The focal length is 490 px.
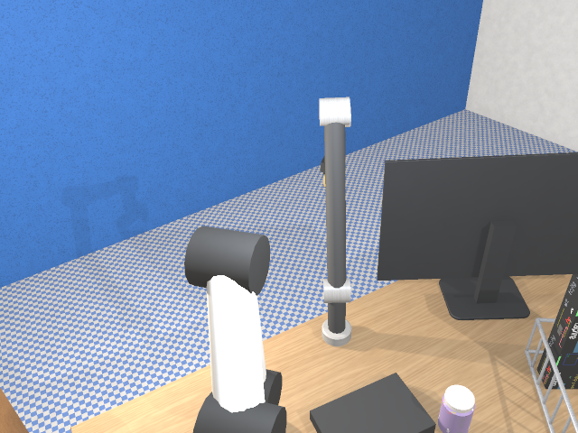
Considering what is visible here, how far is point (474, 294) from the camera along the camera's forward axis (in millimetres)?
1409

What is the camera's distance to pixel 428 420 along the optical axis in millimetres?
1083

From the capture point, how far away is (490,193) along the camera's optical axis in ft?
3.982

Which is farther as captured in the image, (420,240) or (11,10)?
(11,10)

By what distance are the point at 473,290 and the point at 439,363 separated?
297mm

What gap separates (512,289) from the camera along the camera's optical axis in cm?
143.5

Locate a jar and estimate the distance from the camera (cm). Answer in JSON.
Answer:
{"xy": [456, 409], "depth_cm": 102.7}

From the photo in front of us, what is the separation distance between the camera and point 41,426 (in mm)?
2192

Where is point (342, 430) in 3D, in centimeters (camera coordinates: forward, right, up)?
(107.4, 11.7, -46.9)

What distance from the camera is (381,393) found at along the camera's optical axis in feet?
3.755

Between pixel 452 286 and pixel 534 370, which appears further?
pixel 452 286

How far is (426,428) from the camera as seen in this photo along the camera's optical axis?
3.508 feet

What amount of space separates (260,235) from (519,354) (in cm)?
85.0

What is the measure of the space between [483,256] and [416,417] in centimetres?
47.6

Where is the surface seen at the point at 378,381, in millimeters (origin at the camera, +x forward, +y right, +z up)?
(1173, 214, -393)

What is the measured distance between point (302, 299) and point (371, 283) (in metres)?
0.412

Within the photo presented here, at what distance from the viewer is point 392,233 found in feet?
4.222

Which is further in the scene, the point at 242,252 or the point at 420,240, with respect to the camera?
the point at 420,240

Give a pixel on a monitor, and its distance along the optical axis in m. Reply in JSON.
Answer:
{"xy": [480, 226], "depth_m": 1.273}
